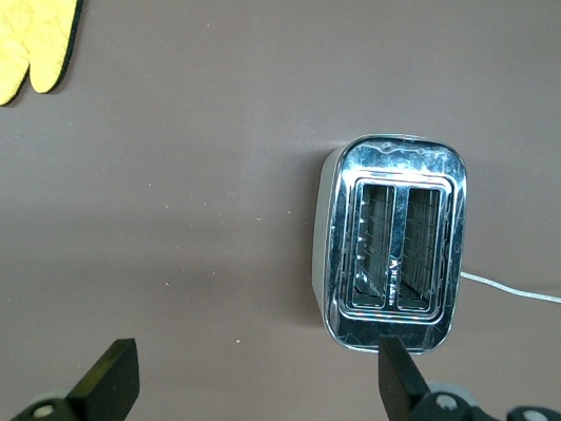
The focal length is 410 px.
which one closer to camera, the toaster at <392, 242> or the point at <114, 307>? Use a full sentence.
In this photo, of the toaster at <392, 242> and the point at <114, 307>, the one closer to the camera is the toaster at <392, 242>.

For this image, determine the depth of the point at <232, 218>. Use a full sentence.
The point at <232, 218> lies at roughly 633 millimetres from the camera.

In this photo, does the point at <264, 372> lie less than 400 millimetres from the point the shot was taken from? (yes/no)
No

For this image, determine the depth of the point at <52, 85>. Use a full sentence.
By my estimate, the point at <52, 85> is 601 millimetres from the camera.

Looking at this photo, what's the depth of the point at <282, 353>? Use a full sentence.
The z-distance from the camera to the point at <282, 353> is 650 millimetres.

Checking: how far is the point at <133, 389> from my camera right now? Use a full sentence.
Looking through the camera, the point at <133, 389> is about 149 millimetres away.

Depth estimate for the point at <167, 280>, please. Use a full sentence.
The picture puts the point at <167, 280> at a depth of 639 millimetres.

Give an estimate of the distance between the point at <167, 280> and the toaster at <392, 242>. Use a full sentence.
The distance of the point at <167, 280> from the toaster at <392, 242> is about 358 millimetres.

